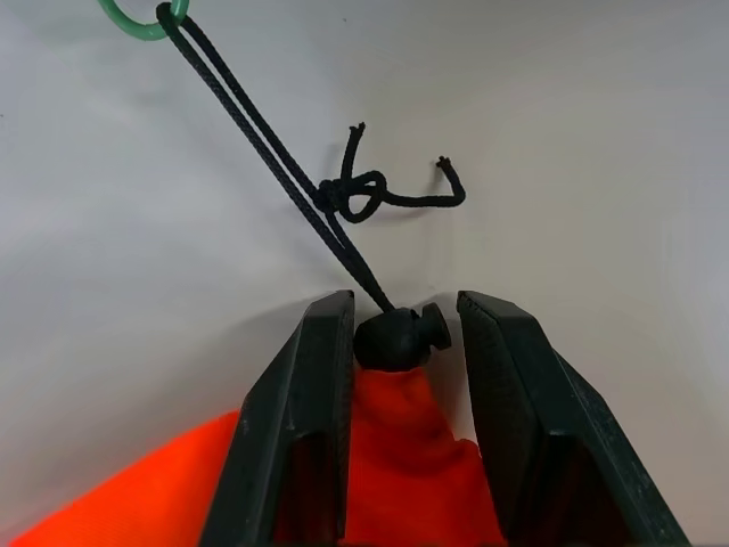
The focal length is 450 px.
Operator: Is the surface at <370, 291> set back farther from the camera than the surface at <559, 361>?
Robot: yes
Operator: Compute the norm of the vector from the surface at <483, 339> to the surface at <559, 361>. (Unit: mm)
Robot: 18
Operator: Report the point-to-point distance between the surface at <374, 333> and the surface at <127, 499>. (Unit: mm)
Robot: 59
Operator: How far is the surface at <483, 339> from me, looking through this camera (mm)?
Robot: 87
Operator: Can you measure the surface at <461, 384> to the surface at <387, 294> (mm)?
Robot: 27
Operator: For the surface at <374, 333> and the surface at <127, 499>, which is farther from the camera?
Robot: surface at <374, 333>
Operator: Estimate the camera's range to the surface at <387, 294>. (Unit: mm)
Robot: 108
